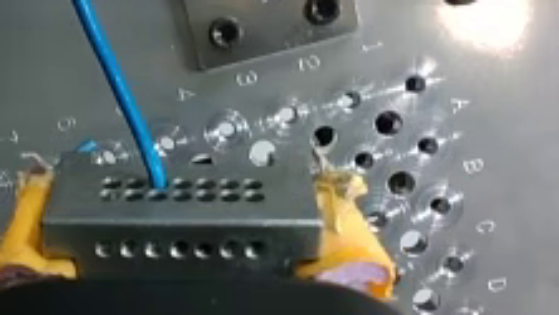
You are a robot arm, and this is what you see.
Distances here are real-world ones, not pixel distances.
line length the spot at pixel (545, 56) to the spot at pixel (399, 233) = 0.070 meters
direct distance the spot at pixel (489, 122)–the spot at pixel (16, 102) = 0.150 meters
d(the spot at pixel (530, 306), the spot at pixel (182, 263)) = 0.174 meters
